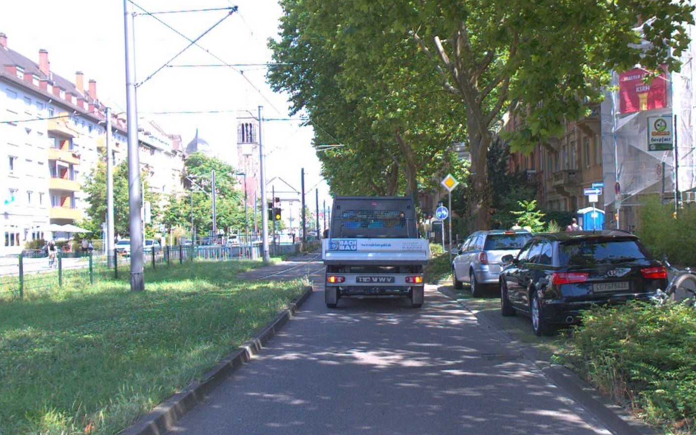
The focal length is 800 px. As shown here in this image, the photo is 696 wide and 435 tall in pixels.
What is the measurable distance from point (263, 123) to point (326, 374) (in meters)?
32.7

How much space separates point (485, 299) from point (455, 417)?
11.5 metres

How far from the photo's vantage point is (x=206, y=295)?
19.7m

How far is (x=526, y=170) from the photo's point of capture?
220ft

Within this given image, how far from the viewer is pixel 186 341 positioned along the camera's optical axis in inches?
433

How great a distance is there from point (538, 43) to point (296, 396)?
5633 mm

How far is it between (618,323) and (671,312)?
1.71ft

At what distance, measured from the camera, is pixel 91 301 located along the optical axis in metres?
18.3

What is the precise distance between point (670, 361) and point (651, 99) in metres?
36.5

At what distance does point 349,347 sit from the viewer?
1106cm

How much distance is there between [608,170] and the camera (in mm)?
41827

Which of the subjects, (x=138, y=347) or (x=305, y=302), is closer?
(x=138, y=347)

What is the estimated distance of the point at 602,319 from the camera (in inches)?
301

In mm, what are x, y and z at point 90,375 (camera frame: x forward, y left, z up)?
(8685, 2774, -1632)

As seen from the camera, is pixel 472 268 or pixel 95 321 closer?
pixel 95 321

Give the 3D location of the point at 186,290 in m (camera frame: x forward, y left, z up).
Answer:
(21.34, 4.29, -1.83)

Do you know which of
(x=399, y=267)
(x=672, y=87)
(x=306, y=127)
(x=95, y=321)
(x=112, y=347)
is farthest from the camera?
(x=306, y=127)

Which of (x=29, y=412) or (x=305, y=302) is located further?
(x=305, y=302)

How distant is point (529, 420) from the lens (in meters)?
6.44

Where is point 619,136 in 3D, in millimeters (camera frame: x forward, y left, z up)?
(41208, -14196, 4023)

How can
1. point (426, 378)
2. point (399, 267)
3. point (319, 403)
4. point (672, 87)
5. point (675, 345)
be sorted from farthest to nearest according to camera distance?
point (672, 87), point (399, 267), point (426, 378), point (319, 403), point (675, 345)

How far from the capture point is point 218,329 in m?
12.7

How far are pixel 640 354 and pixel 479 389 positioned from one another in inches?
70.8
